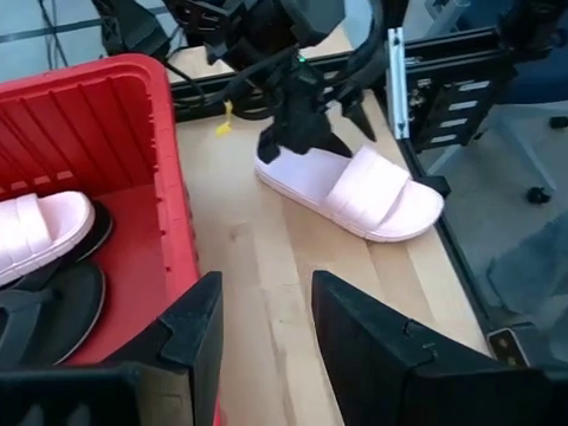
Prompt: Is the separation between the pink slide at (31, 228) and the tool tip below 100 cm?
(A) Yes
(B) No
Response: A

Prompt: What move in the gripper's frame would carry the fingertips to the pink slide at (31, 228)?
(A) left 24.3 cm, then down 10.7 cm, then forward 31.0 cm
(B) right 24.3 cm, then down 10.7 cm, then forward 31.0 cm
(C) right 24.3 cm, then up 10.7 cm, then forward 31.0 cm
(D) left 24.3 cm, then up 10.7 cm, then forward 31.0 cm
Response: A

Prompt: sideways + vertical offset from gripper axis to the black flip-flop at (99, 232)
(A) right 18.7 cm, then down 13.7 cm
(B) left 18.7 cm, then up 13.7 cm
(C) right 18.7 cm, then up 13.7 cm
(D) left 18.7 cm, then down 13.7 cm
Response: D

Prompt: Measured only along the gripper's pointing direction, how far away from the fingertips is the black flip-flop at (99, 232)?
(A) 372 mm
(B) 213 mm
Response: A

